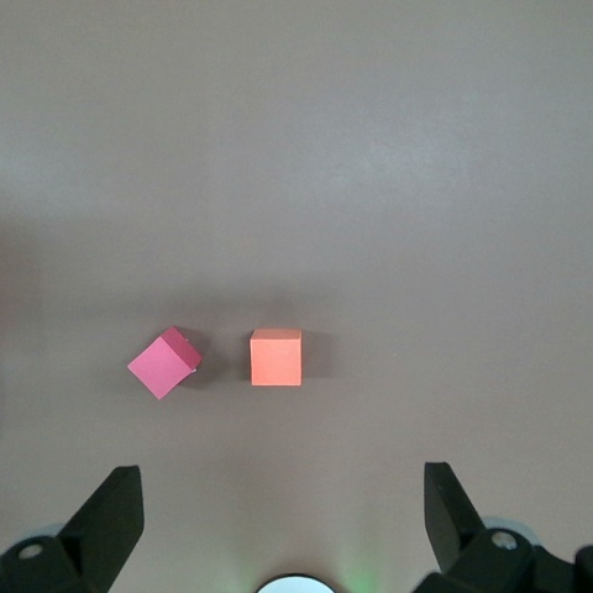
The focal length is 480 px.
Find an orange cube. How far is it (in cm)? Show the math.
Position in the image: (276, 349)
Edge pixels: (251, 357), (300, 357)
Apparent size = 300 − 251 = 49 px
Real size ≈ 6.1 cm
Distance from the camera = focal length × real size / apparent size = 480 × 6.1 / 49 = 59.8 cm
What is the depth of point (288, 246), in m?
0.63
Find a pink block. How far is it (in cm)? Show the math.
Position in the image: (168, 361)
Edge pixels: (144, 383), (187, 343)
Apparent size = √((187 − 144)² + (383 − 343)²) = 59 px
Real size ≈ 7.3 cm
Distance from the camera = focal length × real size / apparent size = 480 × 7.3 / 59 = 59.4 cm
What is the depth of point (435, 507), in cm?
14.0
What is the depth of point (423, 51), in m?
0.58
